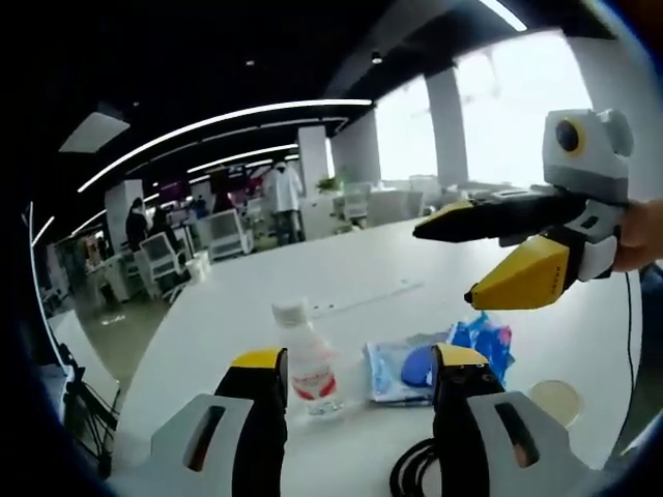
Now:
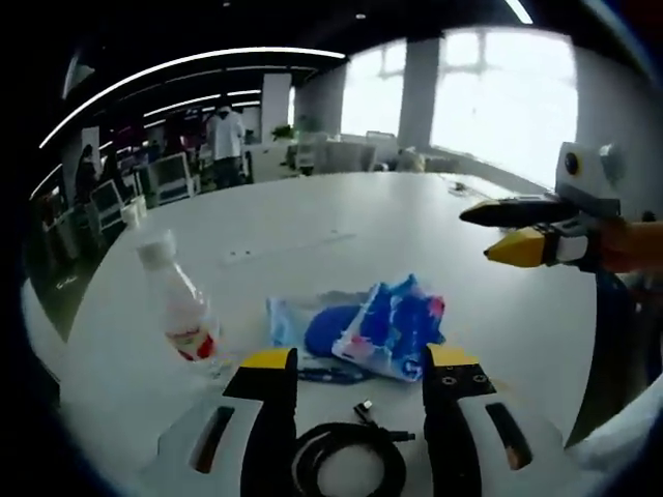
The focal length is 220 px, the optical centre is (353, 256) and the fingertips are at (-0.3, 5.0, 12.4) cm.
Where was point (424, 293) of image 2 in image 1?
[494, 325]
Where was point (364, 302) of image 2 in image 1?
[445, 340]
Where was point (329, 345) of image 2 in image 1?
[423, 377]
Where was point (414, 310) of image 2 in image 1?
[488, 340]
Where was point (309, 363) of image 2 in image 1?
[408, 394]
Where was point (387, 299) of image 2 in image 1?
[467, 334]
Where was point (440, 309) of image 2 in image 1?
[508, 337]
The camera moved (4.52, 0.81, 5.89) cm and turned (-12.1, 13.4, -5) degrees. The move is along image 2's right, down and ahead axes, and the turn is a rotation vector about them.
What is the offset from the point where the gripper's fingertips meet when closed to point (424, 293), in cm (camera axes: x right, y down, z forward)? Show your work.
Match in image 1: (494, 325)
Lens distortion: too large to triangulate
Depth ≈ 29.2 cm
Right of the camera ≈ 9.9 cm
Down from the camera ≈ 5.2 cm
Offset = (right, down, depth) - fingertips = (9.9, 5.2, 29.2) - (-0.3, 5.0, 12.4) = (10.2, 0.2, 16.8) cm
Between the fingers? no
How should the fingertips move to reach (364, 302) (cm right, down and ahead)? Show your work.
Match in image 1: (445, 340)
Lens distortion: too large to triangulate
Depth ≈ 30.6 cm
Right of the camera ≈ 1.6 cm
Down from the camera ≈ 6.6 cm
Offset = (right, down, depth) - fingertips = (1.6, 6.6, 30.6) - (-0.3, 5.0, 12.4) = (1.9, 1.6, 18.2) cm
Between the fingers? no
